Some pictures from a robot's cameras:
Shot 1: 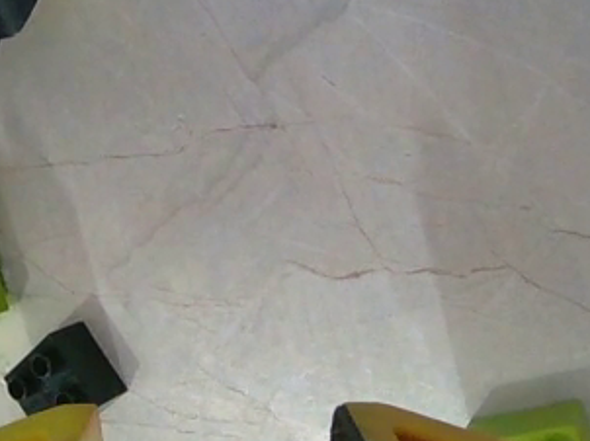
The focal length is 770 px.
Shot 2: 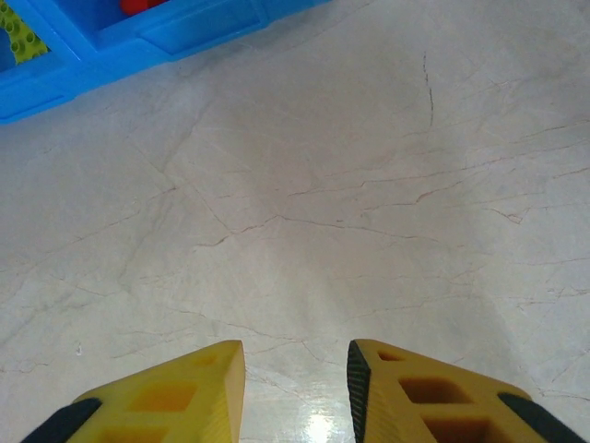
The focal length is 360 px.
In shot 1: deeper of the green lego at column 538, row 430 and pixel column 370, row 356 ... pixel column 370, row 356
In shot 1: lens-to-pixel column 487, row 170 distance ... 22.6 cm
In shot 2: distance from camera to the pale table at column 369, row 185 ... 23.1 cm
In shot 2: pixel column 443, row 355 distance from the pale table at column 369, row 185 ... 11.5 cm
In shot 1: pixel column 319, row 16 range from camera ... 23.9 cm
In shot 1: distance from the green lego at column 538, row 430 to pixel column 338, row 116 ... 10.4 cm
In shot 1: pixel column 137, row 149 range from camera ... 27.2 cm
